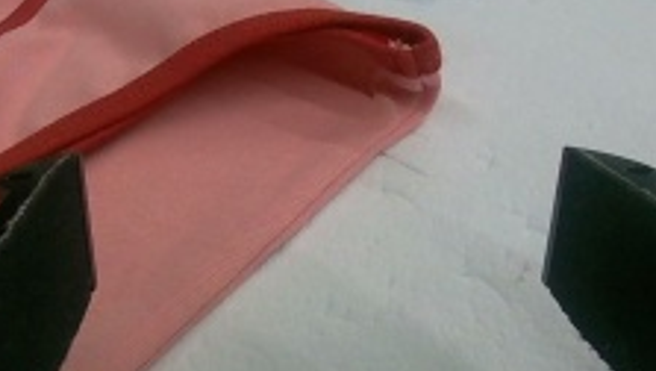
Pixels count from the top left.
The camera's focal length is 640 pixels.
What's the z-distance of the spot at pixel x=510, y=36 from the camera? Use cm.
Maybe 19.7 cm.

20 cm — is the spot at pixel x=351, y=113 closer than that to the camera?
yes

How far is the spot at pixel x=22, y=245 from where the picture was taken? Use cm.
About 7.3 cm from the camera.

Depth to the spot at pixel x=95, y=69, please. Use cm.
It's 18.2 cm away.

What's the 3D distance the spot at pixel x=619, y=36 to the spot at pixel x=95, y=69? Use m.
I get 0.152 m.

